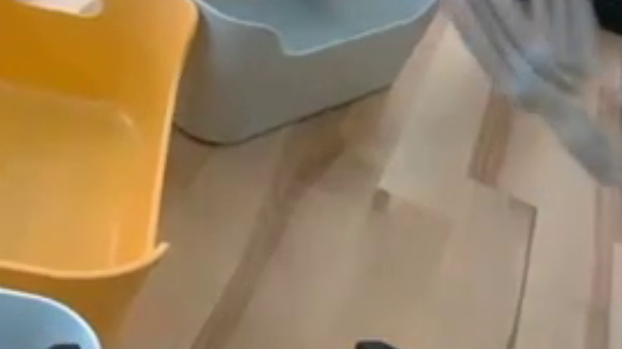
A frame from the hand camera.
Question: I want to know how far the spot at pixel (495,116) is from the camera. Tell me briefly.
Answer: The camera is separated from the spot at pixel (495,116) by 52.8cm.

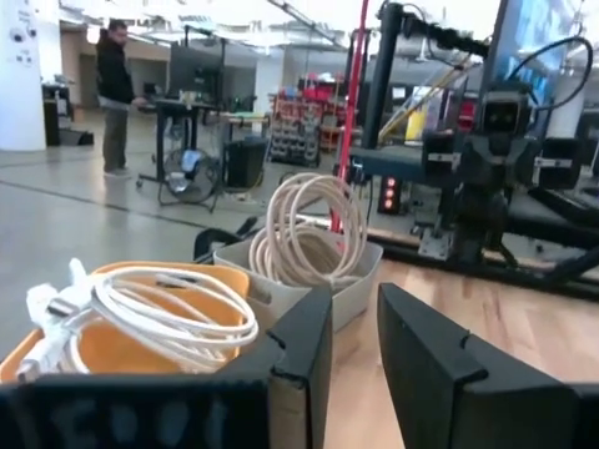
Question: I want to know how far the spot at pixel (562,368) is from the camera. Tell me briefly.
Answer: The camera is separated from the spot at pixel (562,368) by 43.4cm.

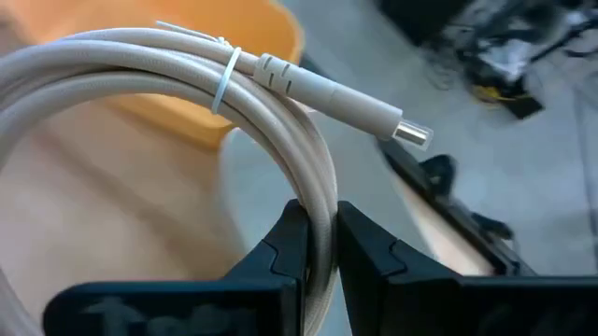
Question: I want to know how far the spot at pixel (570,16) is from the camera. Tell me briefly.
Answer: The camera is separated from the spot at pixel (570,16) by 249.7cm.

